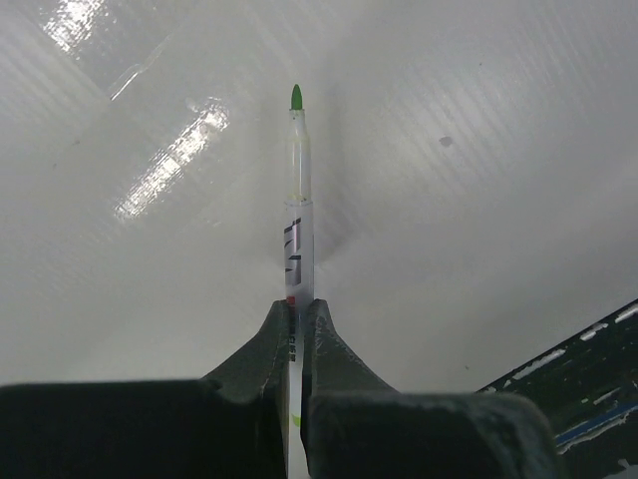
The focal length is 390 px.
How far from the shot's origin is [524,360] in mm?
197

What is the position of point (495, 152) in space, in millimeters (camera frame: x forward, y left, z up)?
(147, -65, 35)

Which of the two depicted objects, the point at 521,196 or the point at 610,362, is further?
the point at 610,362

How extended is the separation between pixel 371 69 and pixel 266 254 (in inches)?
3.20

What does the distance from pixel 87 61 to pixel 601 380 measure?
0.894 ft

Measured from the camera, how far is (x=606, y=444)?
0.738ft

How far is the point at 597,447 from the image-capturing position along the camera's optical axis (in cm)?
22.6

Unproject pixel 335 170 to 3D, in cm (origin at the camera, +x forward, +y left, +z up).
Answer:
(14.7, -0.4, 2.7)

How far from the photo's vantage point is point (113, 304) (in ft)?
0.554

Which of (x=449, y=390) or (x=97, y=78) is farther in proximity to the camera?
(x=449, y=390)

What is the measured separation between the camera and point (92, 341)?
177 millimetres

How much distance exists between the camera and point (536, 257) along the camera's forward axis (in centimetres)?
16.9

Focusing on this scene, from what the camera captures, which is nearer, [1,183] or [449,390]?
[1,183]

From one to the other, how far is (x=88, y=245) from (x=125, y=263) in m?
0.015

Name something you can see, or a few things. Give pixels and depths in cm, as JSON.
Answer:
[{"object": "pale-barrelled pen", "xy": [299, 215], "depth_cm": 13.0}]

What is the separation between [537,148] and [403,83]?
2.32 inches

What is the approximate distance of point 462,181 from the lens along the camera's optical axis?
0.496ft

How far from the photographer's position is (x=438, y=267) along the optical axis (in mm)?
169
